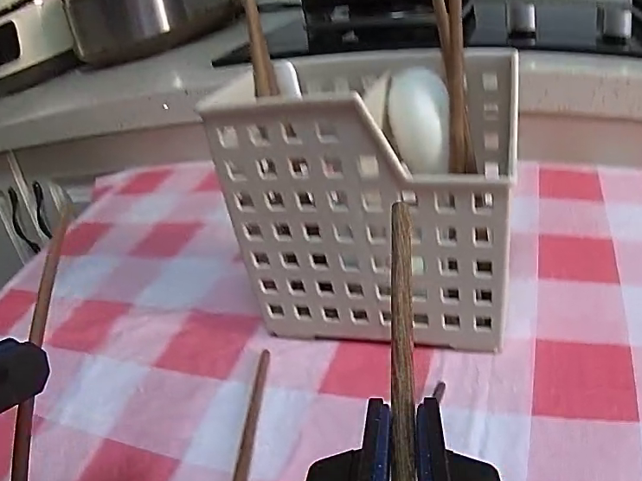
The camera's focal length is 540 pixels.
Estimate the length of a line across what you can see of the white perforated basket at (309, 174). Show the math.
True span ~ 16.0 cm
Edges: (357, 56), (357, 338)
Apparent span = 338 - 56 = 282 px
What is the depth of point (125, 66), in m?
0.72
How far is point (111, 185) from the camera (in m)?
0.58
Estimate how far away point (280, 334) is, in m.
0.32
